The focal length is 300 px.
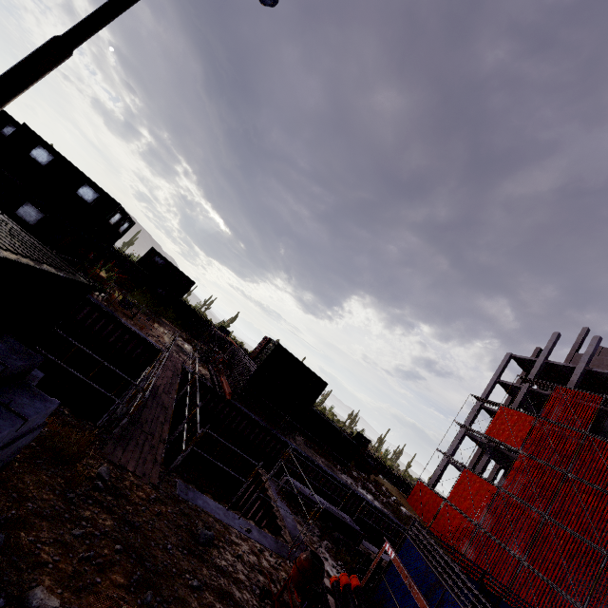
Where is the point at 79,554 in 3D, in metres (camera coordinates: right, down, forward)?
(-3.05, 3.40, 4.13)

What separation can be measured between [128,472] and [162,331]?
2050cm

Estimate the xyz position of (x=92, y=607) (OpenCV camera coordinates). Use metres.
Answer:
(-2.56, 3.67, 3.68)

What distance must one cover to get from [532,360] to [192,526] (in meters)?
43.8

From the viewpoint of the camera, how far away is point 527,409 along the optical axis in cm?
4009

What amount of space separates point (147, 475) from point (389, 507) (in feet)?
86.0

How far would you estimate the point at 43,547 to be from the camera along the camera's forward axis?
12.7 ft

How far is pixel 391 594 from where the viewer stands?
708 cm

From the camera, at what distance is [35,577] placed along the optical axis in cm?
351

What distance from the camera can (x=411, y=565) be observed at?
7270 mm

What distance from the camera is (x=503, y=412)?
109 ft

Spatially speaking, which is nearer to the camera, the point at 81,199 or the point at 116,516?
the point at 116,516

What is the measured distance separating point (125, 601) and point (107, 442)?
3.55 meters

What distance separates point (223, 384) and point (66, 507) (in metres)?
17.0

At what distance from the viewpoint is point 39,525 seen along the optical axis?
409 cm

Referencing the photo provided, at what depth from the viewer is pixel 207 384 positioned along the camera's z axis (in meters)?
19.5

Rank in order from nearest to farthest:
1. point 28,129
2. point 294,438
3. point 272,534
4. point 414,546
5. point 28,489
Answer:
1. point 28,489
2. point 414,546
3. point 272,534
4. point 28,129
5. point 294,438

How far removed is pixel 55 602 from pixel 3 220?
18.4 feet

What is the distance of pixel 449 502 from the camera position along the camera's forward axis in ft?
102

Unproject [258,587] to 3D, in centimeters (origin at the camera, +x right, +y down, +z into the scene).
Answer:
(-89, 559, 600)

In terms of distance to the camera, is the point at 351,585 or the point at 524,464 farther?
the point at 524,464

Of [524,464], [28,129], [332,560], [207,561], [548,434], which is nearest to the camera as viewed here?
[207,561]

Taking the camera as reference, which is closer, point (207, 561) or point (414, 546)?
point (207, 561)
